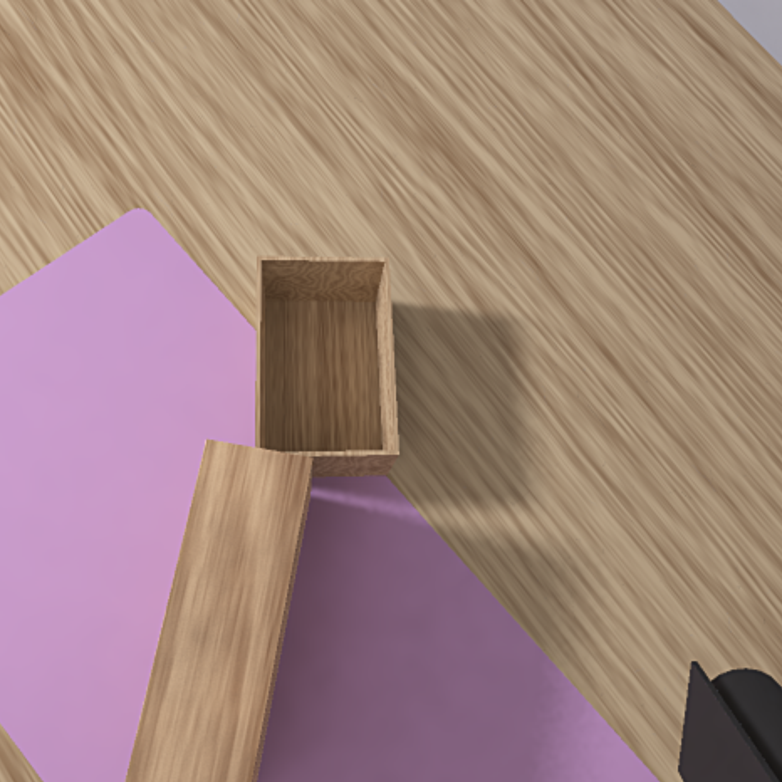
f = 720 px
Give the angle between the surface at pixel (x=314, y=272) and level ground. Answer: approximately 90 degrees
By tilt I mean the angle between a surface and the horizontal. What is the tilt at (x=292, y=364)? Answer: approximately 0 degrees
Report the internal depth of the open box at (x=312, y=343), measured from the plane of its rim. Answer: approximately 6.7cm
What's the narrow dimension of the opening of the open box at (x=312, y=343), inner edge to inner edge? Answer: approximately 8.6cm
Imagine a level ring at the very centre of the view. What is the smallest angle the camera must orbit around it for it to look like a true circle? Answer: approximately 19 degrees
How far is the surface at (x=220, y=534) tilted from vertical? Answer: approximately 90 degrees
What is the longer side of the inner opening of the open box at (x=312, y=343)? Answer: approximately 13.5cm
